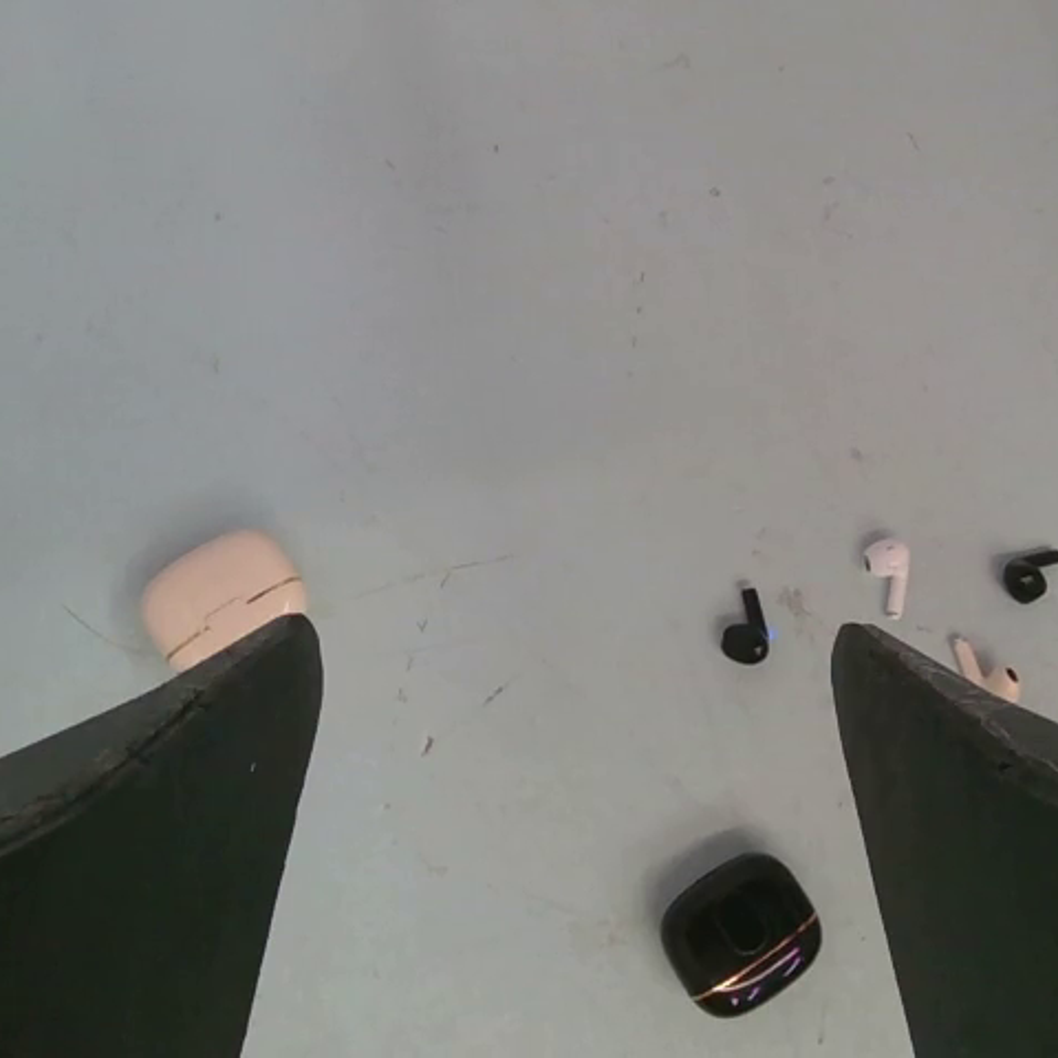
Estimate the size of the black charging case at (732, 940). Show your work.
True span ≈ 5.2 cm
Edge pixels: (677, 977), (803, 893)
Apparent span = √((803 - 677)² + (977 - 893)²) = 151 px
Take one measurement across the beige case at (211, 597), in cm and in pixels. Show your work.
True span ≈ 5.5 cm
Edge pixels: (146, 630), (290, 559)
Apparent span = √((290 - 146)² + (630 - 559)²) = 161 px
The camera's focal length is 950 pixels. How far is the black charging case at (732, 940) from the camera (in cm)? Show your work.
Depth = focal length × true span / apparent span = 950 × 5.2 / 151 = 32.7 cm
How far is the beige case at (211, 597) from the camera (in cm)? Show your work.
Depth = focal length × true span / apparent span = 950 × 5.5 / 161 = 32.5 cm
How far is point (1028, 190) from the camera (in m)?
0.448
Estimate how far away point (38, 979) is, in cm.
7.7
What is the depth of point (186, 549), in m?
0.356
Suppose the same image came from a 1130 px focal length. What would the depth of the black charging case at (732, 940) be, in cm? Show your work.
Depth = focal length × true span / apparent span = 1130 × 5.2 / 151 = 38.9 cm
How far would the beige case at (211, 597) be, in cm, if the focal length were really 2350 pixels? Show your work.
Depth = focal length × true span / apparent span = 2350 × 5.5 / 161 = 80.3 cm
